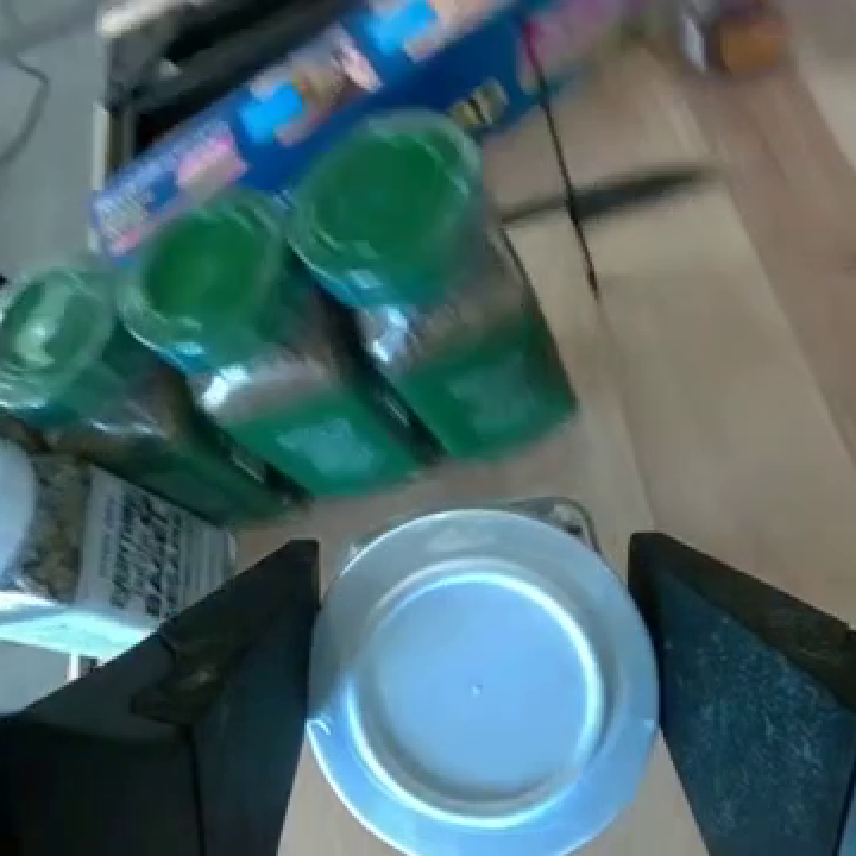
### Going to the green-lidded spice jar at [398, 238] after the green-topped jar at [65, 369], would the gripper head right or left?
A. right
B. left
A

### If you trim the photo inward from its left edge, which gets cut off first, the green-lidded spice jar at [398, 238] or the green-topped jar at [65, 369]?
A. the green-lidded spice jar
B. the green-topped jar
B

